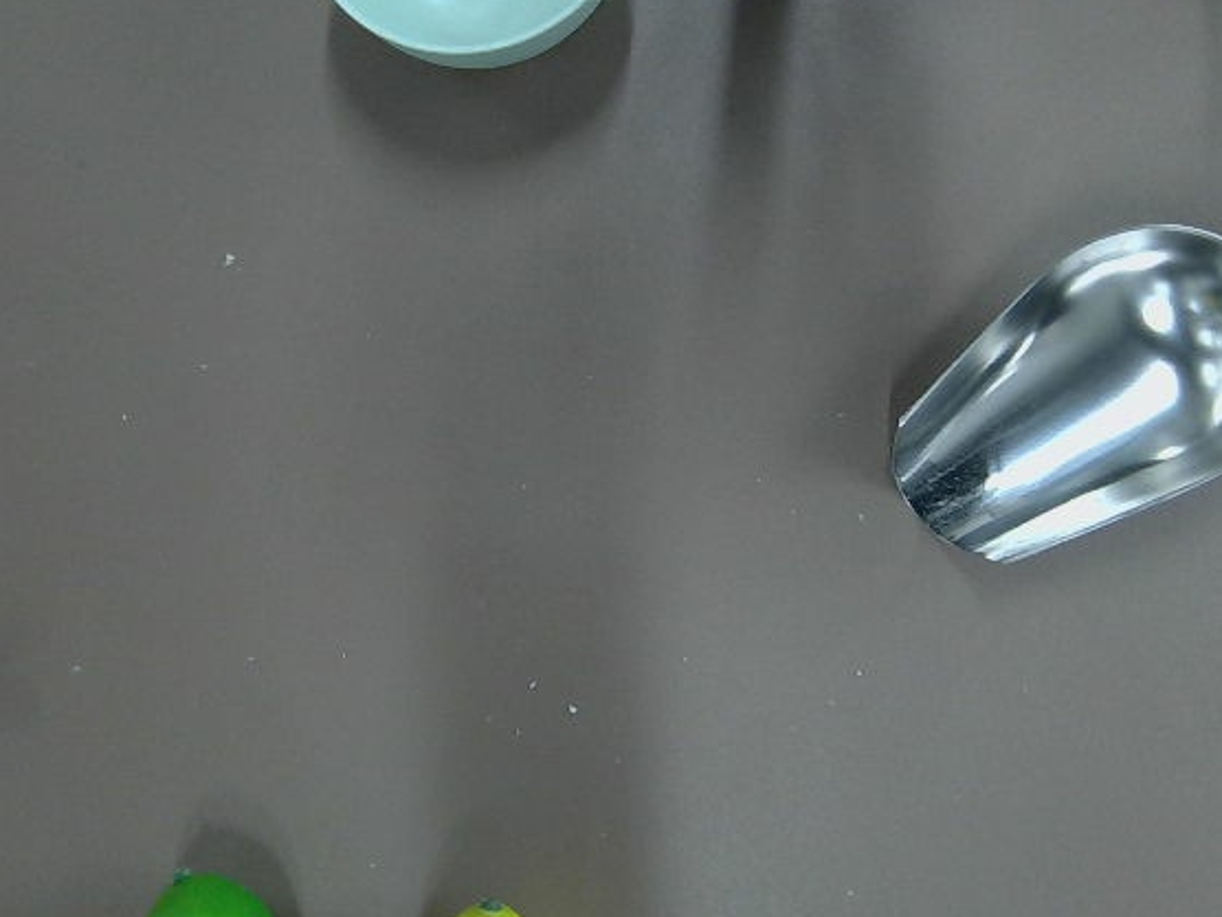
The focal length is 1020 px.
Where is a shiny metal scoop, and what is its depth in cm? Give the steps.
Location: (1139, 368)
Edge pixels: (1057, 267), (1162, 499)
Span in the image = sqrt((1162 - 1057)^2 + (499 - 267)^2) = 255 px
Real span: about 9.6 cm
Distance from the camera = focal length * real span / span in the image = 1020 * 9.6 / 255 = 38.4 cm
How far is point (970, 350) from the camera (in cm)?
39.3
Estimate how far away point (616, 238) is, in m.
0.437
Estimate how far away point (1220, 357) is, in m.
0.379
